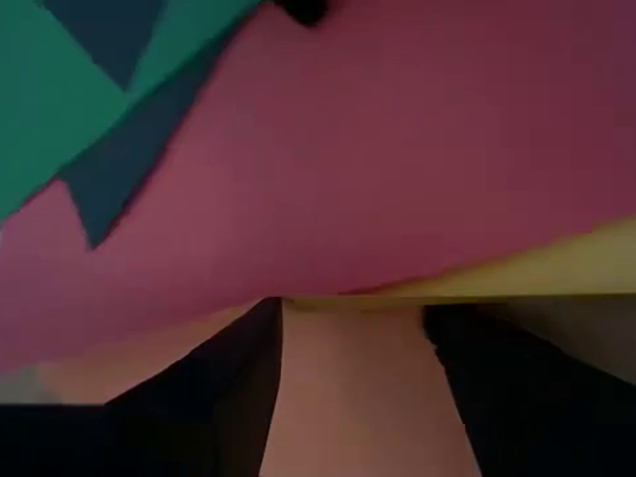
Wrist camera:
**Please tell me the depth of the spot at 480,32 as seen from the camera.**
About 10.0 cm

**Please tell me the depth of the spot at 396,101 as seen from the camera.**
About 11.1 cm

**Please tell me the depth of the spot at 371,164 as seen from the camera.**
About 11.5 cm

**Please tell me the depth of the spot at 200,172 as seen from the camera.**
About 15.4 cm

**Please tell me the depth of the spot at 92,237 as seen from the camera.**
About 19.5 cm

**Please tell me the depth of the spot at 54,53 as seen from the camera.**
About 21.0 cm

